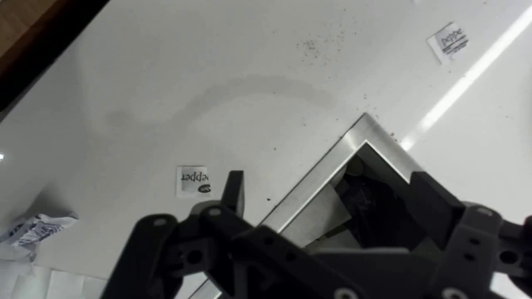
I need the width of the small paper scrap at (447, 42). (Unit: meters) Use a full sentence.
Width-wise, the small paper scrap at (447, 42) comes in at 0.029 m.
